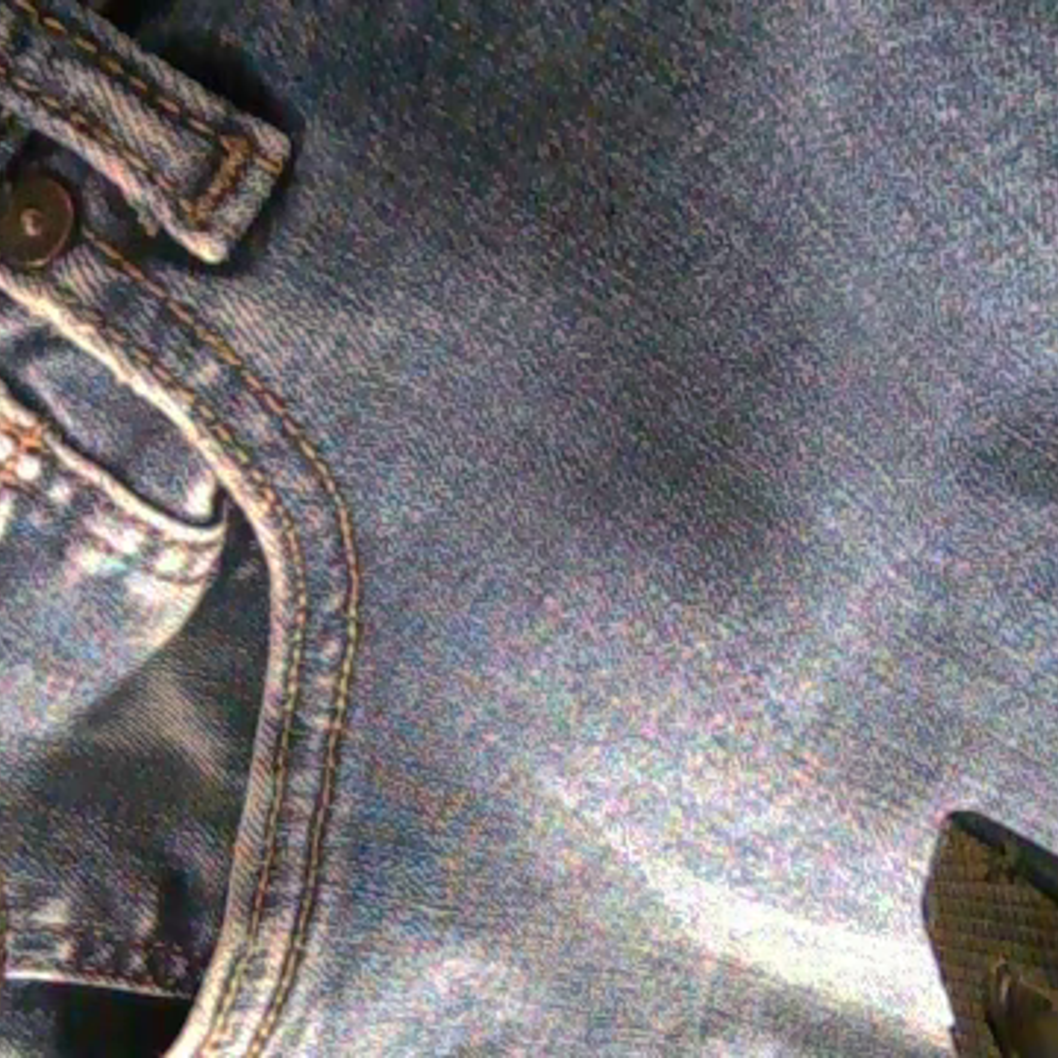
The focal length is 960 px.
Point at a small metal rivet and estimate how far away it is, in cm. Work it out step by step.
Pixel: (36, 218)
Opposite edges: (16, 266), (54, 176)
Span in the image = √((54 - 16)² + (266 - 176)²) = 98 px
Real span ≈ 1.2 cm
Depth = focal length · real span / span in the image = 960 · 1.2 / 98 = 11.8 cm
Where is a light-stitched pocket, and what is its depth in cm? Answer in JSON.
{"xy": [30, 577], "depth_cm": 13.1}
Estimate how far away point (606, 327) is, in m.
0.127
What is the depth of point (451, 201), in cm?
11.8
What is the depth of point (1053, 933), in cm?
7.5
